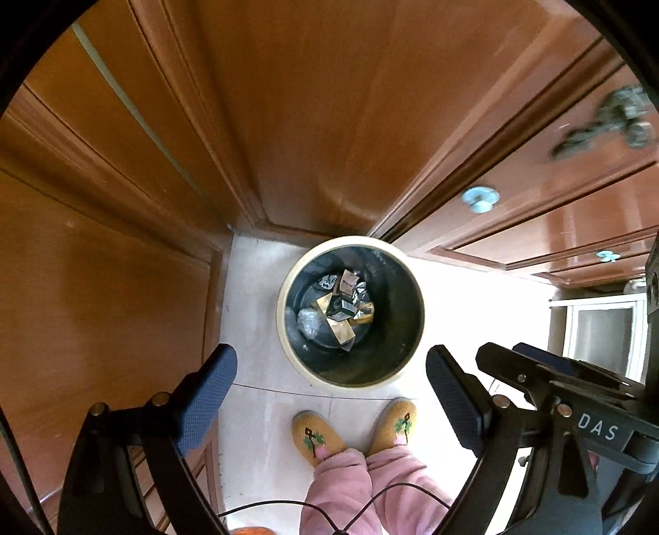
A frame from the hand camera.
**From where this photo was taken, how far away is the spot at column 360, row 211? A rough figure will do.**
Roughly 35 cm.

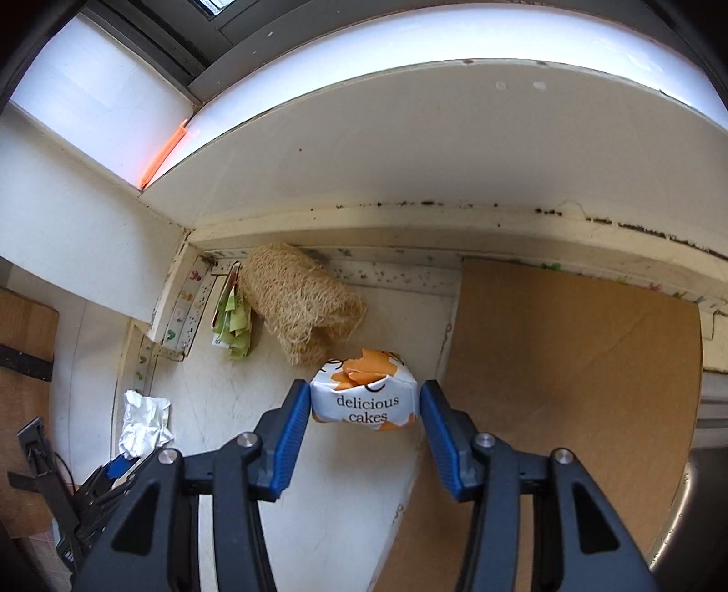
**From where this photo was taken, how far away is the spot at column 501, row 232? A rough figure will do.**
Roughly 12 cm.

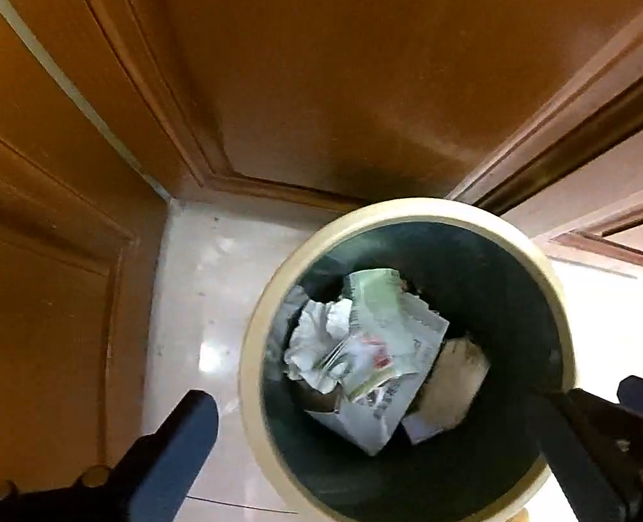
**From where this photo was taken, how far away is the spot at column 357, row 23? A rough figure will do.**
Roughly 17 cm.

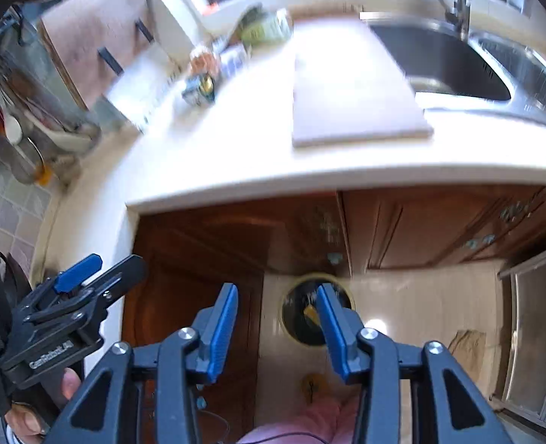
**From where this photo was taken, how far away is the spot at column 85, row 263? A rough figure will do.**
Roughly 17 cm.

